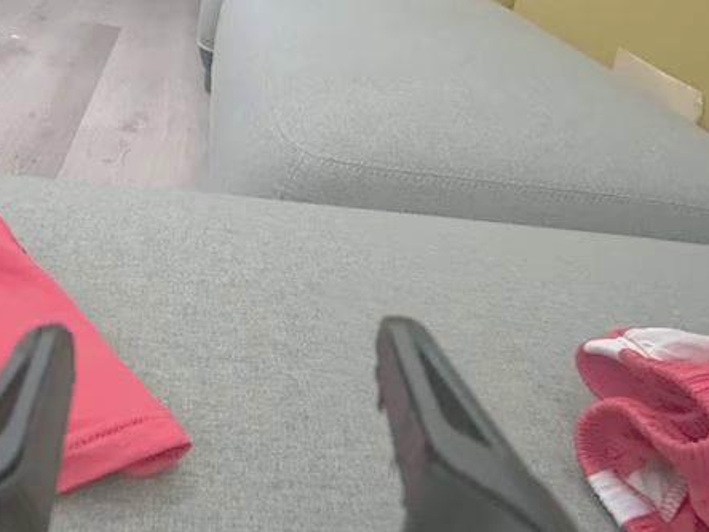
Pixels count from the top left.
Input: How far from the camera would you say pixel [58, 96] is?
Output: 168.5 centimetres.
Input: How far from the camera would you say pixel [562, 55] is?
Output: 118.5 centimetres.
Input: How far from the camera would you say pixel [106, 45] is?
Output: 214.3 centimetres.
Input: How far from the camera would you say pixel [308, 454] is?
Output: 28.4 centimetres.
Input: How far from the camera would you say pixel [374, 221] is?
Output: 49.6 centimetres.
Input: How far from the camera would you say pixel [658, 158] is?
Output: 82.5 centimetres.
